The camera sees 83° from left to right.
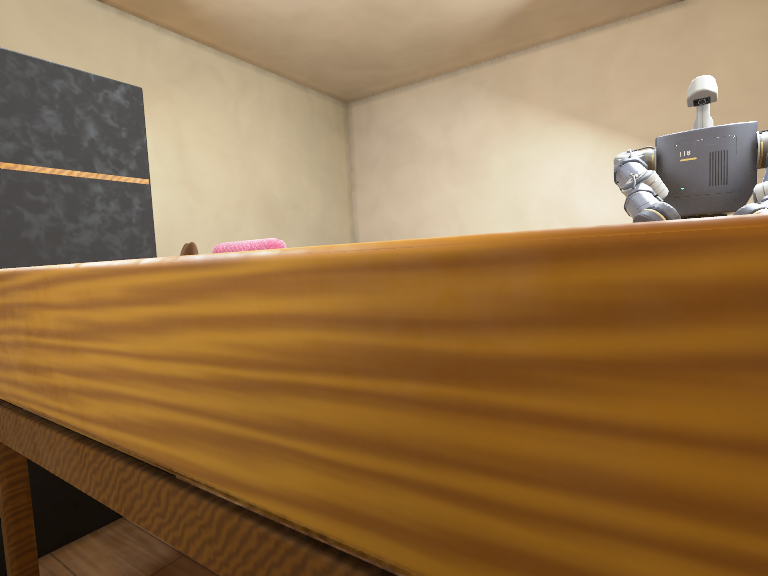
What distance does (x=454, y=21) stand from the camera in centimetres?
256.9

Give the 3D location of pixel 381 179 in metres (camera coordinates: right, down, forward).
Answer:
(-0.021, -0.926, 3.714)

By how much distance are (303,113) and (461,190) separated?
4.508ft

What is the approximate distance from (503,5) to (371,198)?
175.8 cm

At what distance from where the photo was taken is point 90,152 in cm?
160.9

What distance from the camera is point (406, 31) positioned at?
2.657m

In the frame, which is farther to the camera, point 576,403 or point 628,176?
point 628,176

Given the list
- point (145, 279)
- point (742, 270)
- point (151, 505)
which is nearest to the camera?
point (742, 270)

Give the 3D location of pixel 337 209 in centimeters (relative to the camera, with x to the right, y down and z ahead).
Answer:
(-40.0, -67.6, 374.6)

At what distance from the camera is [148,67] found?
241.7 centimetres

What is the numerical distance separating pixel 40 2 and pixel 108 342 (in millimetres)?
2375

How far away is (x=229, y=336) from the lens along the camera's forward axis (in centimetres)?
39.9

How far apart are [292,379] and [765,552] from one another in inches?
11.69

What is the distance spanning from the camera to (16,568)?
1146 millimetres

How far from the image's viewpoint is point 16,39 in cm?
193.7

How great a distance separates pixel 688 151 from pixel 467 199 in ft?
5.859

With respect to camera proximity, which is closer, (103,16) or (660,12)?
(103,16)

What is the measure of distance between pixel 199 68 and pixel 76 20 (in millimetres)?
659

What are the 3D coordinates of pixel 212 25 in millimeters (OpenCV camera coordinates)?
(-979, -1499, 2485)

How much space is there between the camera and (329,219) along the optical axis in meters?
3.661

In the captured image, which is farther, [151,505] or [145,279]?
[151,505]

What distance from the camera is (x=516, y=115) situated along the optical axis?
303.9 centimetres

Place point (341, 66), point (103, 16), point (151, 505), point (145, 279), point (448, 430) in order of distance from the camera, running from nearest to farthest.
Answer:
1. point (448, 430)
2. point (145, 279)
3. point (151, 505)
4. point (103, 16)
5. point (341, 66)
